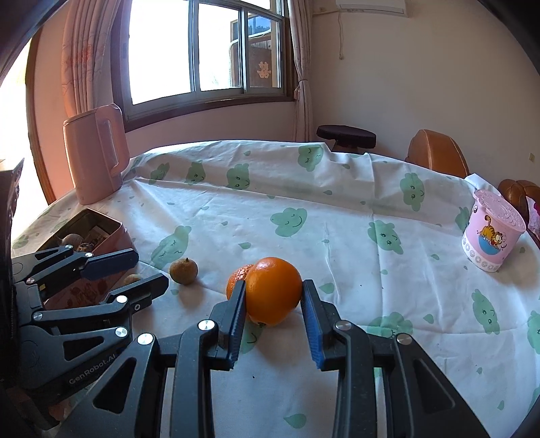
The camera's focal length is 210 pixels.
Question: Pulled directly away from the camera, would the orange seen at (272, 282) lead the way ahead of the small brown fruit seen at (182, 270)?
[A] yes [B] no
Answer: [B]

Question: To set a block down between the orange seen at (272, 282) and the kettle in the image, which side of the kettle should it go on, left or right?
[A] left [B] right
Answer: [B]

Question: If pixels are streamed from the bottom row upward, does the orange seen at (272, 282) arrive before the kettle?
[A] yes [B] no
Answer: [A]

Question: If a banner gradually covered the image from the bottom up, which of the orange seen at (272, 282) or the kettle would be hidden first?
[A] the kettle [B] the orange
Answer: [B]

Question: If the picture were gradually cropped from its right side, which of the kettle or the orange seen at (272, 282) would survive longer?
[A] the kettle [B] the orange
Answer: [A]

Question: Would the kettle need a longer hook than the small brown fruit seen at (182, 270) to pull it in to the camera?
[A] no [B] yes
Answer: [B]

